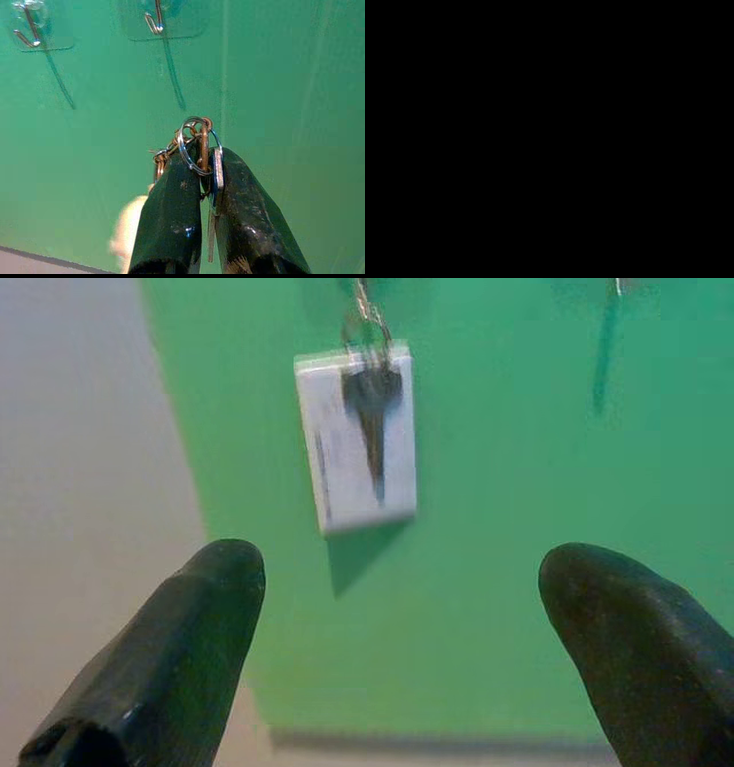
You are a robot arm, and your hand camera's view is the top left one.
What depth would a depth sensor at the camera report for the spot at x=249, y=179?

2.9 inches

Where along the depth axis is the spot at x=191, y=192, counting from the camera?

2.7 inches

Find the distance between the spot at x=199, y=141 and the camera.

3.6 inches

